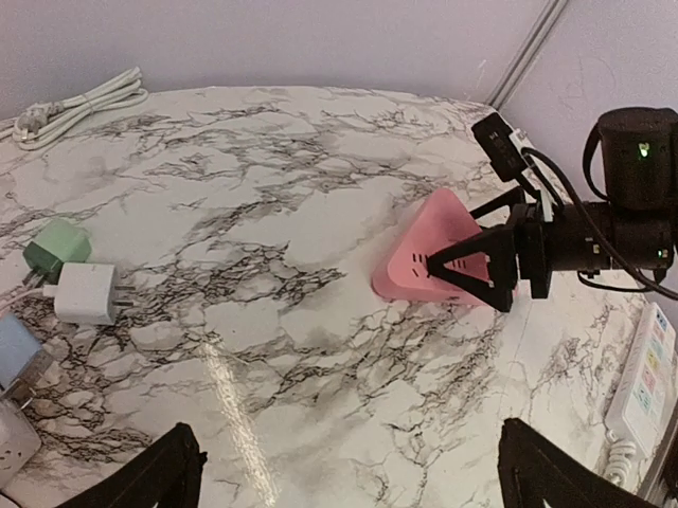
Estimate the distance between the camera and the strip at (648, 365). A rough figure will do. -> About 348 mm
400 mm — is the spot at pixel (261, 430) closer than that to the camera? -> Yes
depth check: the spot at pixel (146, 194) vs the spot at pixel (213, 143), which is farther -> The spot at pixel (213, 143)
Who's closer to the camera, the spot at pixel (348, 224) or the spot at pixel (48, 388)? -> The spot at pixel (48, 388)
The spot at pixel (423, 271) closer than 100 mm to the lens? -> No
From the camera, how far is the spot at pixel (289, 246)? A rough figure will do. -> About 314 mm
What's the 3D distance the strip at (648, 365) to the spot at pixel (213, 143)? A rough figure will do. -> About 616 mm
